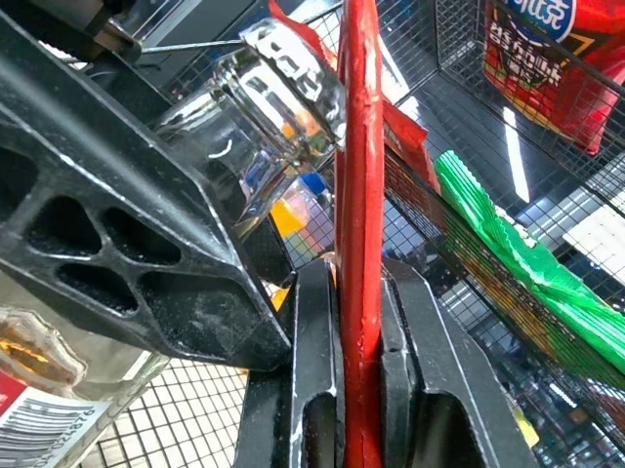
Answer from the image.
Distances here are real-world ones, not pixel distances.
Q: Please determine how far apart the spot at pixel 348,338 and the spot at pixel 591,300 are.
A: Around 15.1 centimeters.
Q: Can you tell how much farther the camera is from the spot at pixel 545,293 than from the spot at pixel 413,436?
A: Roughly 10.9 centimeters.
Q: Please report the distance between the lens and the spot at pixel 415,293.
A: Its depth is about 7.3 centimeters.
Q: how far apart the spot at pixel 96,290 and the spot at pixel 413,436
A: Looks like 5.5 centimeters.
Q: Quick one: depth of the spot at pixel 591,300?
A: It's about 16.1 centimeters away.
